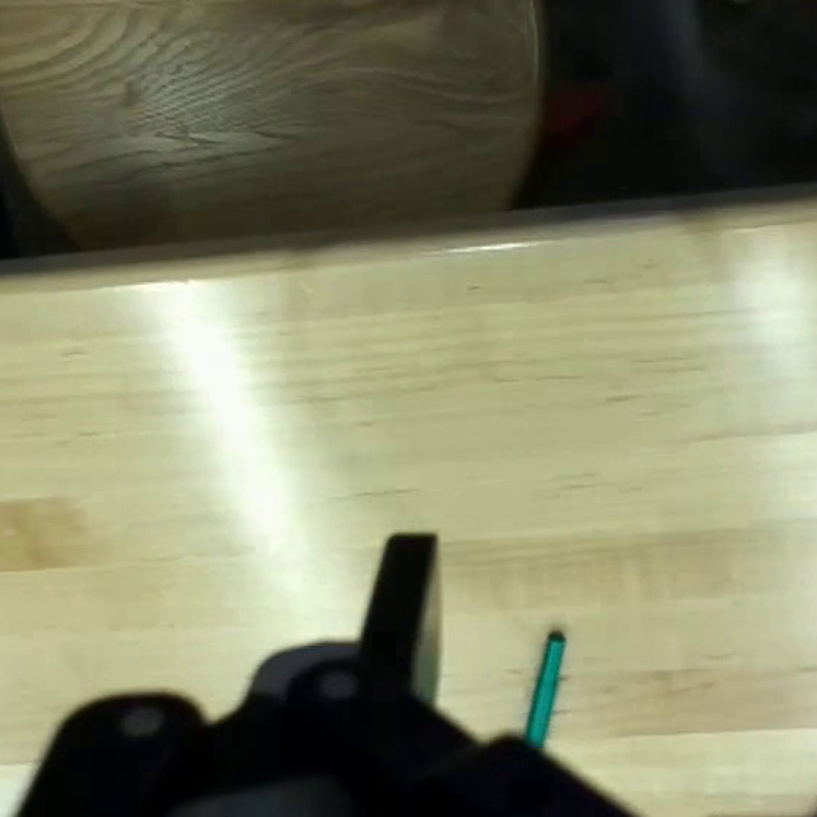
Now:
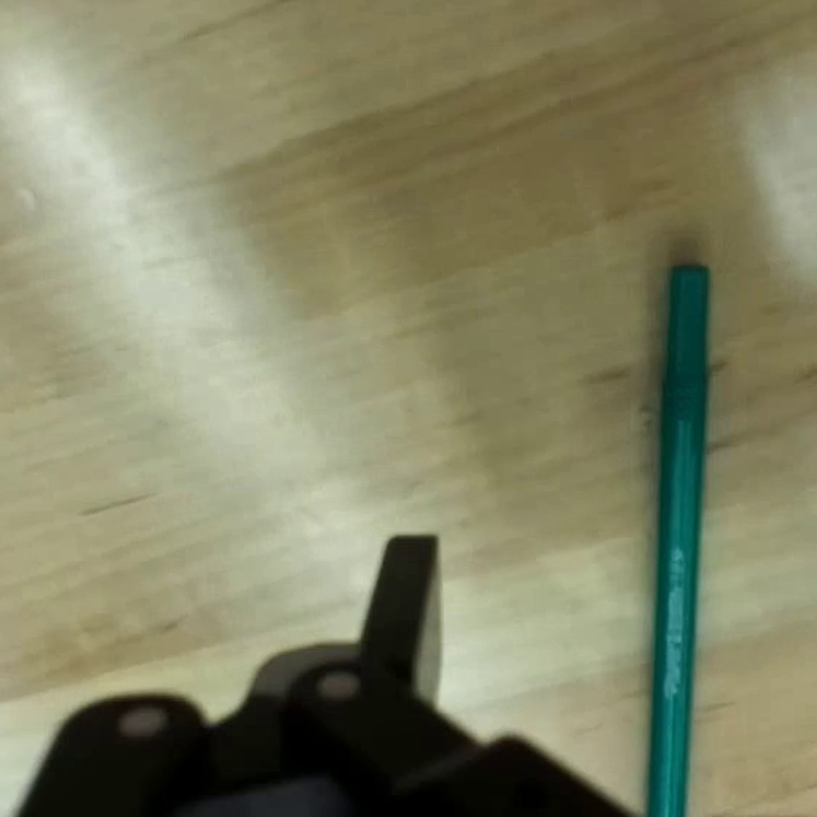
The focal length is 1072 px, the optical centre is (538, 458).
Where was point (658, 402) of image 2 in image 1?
[536, 694]
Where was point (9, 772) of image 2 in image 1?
hidden
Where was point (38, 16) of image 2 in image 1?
[293, 475]
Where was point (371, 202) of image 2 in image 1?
hidden
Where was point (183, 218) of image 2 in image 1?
[334, 568]
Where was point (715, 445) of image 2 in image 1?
[559, 718]
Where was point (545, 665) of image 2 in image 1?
hidden
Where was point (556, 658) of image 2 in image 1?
hidden
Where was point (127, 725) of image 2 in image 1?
on the gripper
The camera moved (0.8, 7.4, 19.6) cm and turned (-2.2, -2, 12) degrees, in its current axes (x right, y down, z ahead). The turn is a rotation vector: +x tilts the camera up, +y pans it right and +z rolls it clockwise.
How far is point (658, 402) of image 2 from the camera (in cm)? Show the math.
Match in image 1: (536, 694)
Lens distortion: small
Corrected for the turn = (536, 694) rotated by (2.2, 2, -12) degrees = (618, 643)
Disparity in y = 643 - 402 = 241 px
Pixels from centre = 643 - 458 = 185 px
Depth = (focal length * move down - pixels from centre * move ahead) / disparity = (1072 * 7.4 - 185 * 19.6) / 241 = (7932.8 - 3626) / 241 = 4306.8 / 241 = 17.9 cm
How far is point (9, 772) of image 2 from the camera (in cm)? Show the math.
Match in image 1: hidden, so can't triangulate
Depth by eye ~ 21.2 cm
